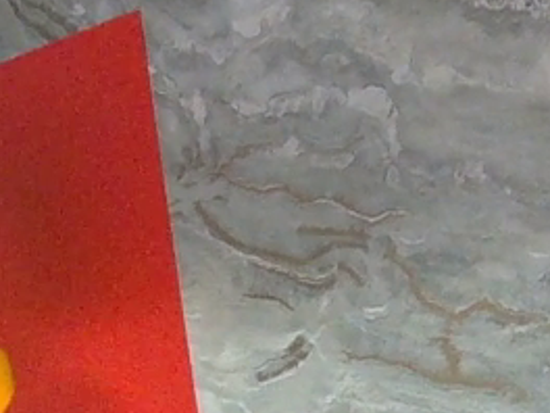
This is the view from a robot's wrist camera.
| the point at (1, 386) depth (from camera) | 264 millimeters |
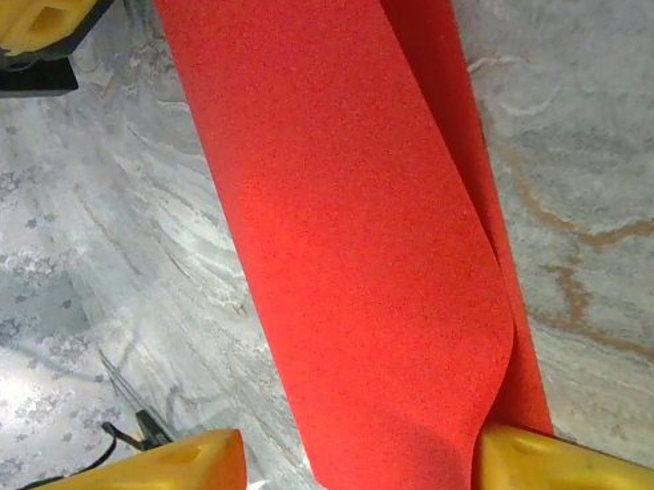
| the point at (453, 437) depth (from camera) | 99 millimeters |
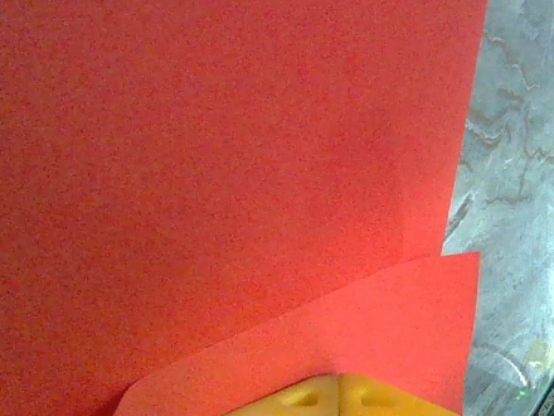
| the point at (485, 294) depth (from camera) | 160 millimeters |
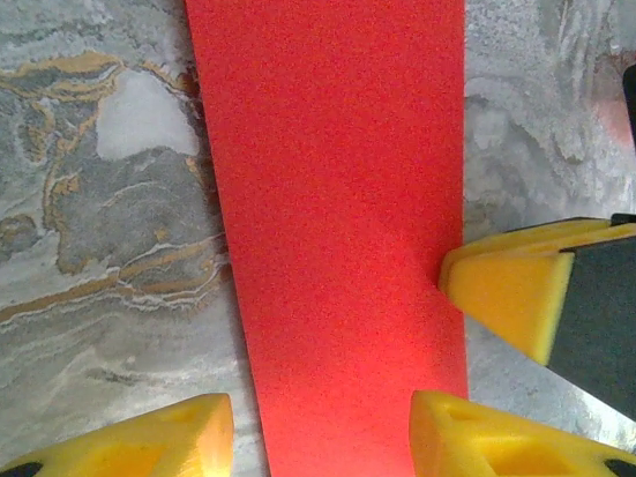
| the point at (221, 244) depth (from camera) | 109 millimeters |
